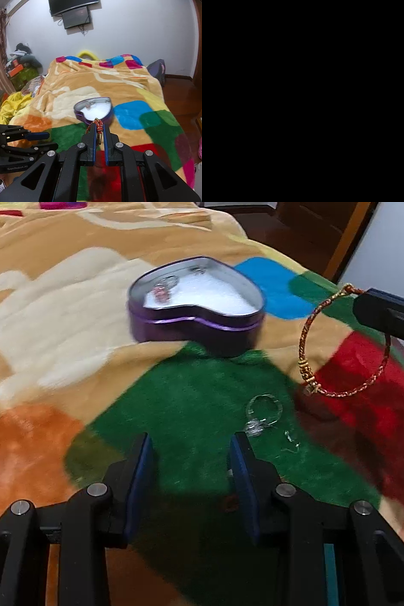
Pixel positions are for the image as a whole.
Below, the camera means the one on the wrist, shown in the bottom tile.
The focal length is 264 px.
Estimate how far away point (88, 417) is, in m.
0.150
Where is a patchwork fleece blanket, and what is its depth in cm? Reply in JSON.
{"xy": [20, 338], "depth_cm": 18.3}
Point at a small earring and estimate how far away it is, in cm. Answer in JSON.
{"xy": [291, 441], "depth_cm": 15.2}
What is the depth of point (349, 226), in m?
0.846
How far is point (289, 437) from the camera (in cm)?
15.4
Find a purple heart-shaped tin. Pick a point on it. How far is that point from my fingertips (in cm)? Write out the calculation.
Where the fingertips would meet: at (191, 442), depth: about 13.1 cm
Purple heart-shaped tin: at (195, 312), depth: about 17.2 cm
Forward = object depth - fingertip depth = 17.2 - 13.1 = 4.1 cm
Right of the fingertips: about 0.3 cm
Down from the fingertips: about -7.6 cm
Straight-line distance = sqrt(forward^2 + right^2 + down^2) = sqrt(4.1^2 + 0.3^2 + (-7.6)^2) = 8.6 cm
